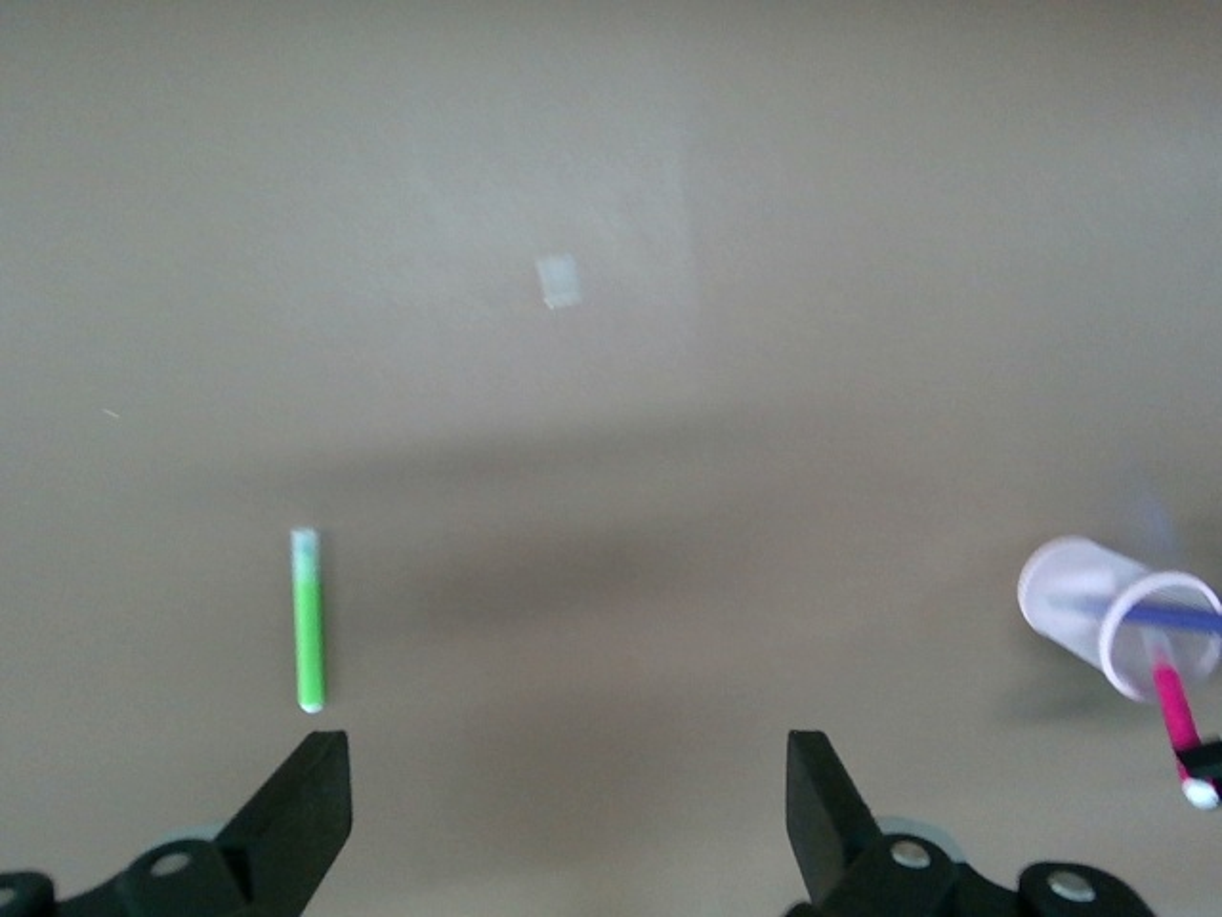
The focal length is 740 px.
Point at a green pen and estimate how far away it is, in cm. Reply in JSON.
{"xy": [308, 623], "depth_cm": 51.9}
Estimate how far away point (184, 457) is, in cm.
49.1
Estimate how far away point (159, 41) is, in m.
0.437
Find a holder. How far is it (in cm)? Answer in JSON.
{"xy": [1114, 608], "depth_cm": 48.9}
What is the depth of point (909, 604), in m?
0.578
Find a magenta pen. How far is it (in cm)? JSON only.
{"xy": [1175, 711], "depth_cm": 48.1}
